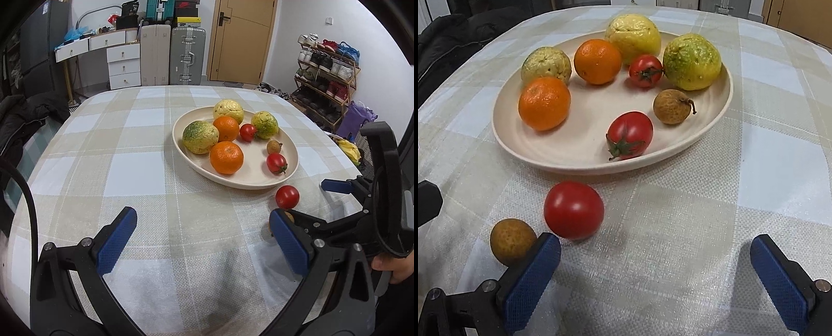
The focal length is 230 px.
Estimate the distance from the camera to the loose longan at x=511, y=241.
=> From the lens, the loose longan at x=511, y=241 is about 10cm away.
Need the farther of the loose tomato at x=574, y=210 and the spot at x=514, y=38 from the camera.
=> In this photo, of the loose tomato at x=574, y=210 and the spot at x=514, y=38, the more distant one is the spot at x=514, y=38.
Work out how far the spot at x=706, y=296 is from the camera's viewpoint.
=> The spot at x=706, y=296 appears at a camera distance of 9cm.
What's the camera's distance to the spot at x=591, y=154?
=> From the viewpoint of this photo, the spot at x=591, y=154 is 15cm away.
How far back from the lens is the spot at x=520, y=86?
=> From where the picture was taken, the spot at x=520, y=86 is about 19cm away.
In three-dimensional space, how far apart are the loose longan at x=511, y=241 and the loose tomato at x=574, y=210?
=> Straight-line distance, the loose longan at x=511, y=241 to the loose tomato at x=574, y=210: 4cm.
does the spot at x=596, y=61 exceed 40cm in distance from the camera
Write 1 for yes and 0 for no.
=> 0
